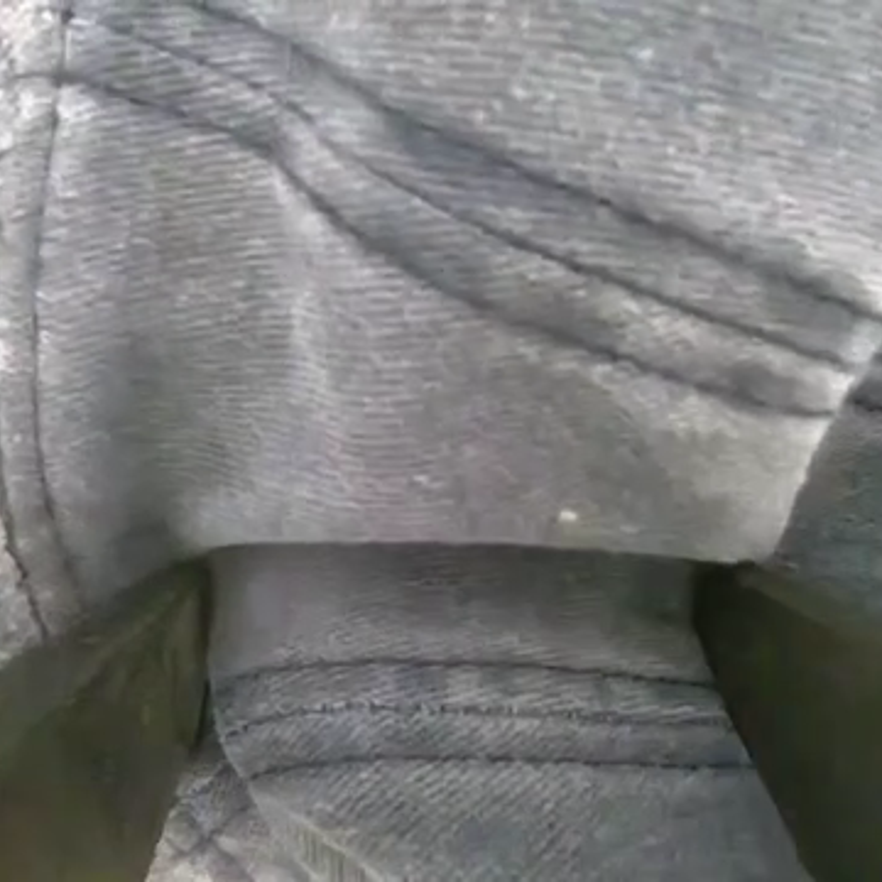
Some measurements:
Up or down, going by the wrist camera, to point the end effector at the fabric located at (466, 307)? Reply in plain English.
For pointing at the fabric located at (466, 307), the required shift in the wrist image is up.
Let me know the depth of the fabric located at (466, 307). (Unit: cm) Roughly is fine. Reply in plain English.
The picture puts the fabric located at (466, 307) at a depth of 8 cm.
